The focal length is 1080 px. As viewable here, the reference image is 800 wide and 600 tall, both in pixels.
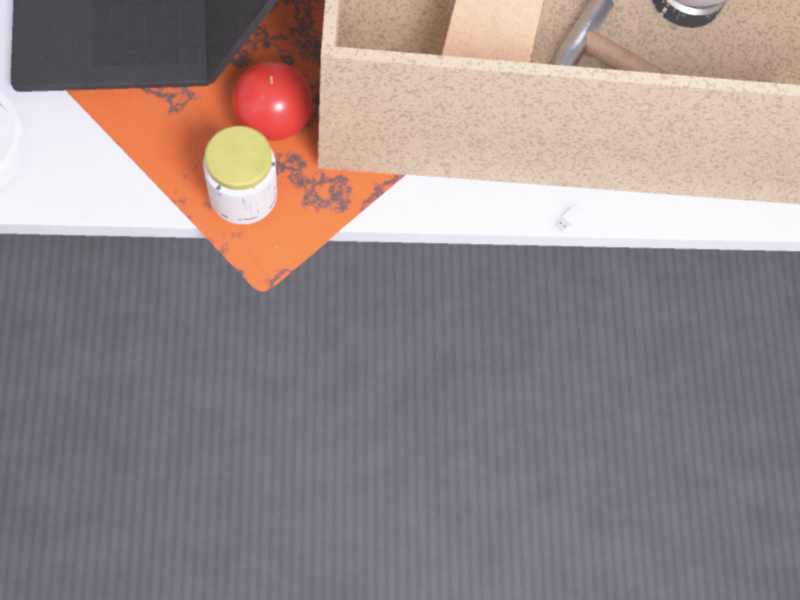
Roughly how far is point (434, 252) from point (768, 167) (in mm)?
787

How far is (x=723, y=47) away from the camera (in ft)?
4.079

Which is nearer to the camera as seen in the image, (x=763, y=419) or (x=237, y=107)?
(x=237, y=107)

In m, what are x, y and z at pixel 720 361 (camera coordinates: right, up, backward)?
(0.533, -0.102, -1.804)

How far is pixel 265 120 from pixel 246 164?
0.254 ft

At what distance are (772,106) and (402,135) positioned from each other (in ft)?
1.145

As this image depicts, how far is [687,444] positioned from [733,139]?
0.810 metres

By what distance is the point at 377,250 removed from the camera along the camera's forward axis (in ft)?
5.963

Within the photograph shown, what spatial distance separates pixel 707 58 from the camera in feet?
4.057

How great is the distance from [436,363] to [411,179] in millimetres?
647

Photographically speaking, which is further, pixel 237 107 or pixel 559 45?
pixel 559 45

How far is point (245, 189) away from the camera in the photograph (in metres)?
1.048

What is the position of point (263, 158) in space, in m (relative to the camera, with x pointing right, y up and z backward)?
(-0.132, 0.137, -1.048)

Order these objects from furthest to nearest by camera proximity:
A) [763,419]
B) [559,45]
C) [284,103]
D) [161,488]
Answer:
[763,419] → [161,488] → [559,45] → [284,103]

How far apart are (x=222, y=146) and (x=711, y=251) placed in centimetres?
108.6

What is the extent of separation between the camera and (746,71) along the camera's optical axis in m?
1.235

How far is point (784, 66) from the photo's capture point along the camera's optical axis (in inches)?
48.89

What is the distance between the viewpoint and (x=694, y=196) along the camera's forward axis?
1.179 metres

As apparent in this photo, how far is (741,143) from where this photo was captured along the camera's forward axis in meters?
1.062

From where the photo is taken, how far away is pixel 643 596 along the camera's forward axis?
5.466 feet

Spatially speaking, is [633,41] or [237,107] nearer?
[237,107]

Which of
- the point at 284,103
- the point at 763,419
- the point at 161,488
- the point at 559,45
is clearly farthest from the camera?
the point at 763,419

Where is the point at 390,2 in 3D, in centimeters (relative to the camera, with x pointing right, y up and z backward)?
(-1.1, 33.6, -122.6)
